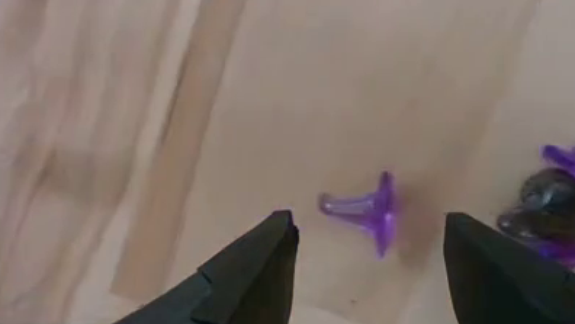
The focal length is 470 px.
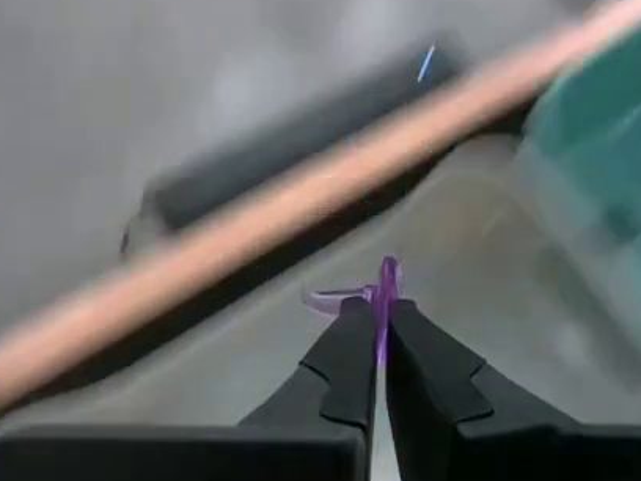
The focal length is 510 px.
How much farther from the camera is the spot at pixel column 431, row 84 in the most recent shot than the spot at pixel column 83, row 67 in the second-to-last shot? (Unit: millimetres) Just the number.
123
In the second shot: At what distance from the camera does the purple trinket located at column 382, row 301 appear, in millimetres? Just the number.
106
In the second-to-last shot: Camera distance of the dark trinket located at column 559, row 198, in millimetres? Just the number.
116
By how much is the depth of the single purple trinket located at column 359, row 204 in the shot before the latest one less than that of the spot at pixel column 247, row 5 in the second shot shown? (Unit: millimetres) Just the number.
992
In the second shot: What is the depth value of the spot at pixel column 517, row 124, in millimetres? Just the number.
254
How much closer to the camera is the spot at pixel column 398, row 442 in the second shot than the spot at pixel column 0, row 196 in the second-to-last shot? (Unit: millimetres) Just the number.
67
